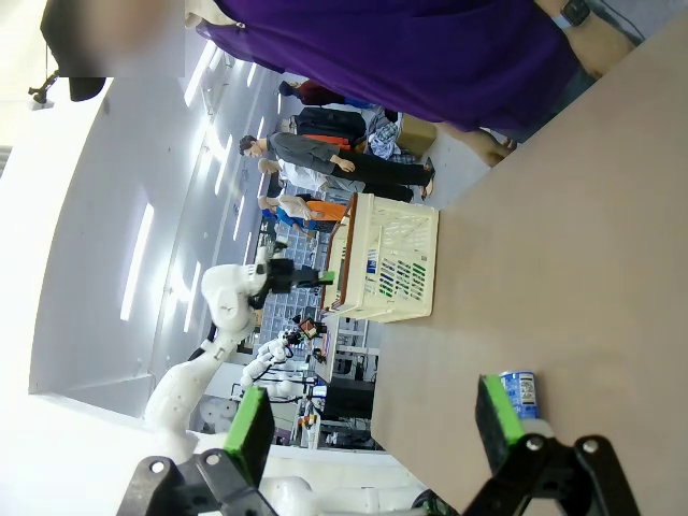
range to the spot at (590, 97) (m) = 0.39
the spot at (328, 182) depth from viewpoint (m) = 3.69
spatial distance the blue can seen at (520, 391) to the spot at (505, 296) (m) = 0.18
direct distance the spot at (397, 324)–the spot at (310, 433) (m) = 2.69
deeper object, the blue can seen at (520, 391) vs the spot at (310, 433) = spot at (310, 433)
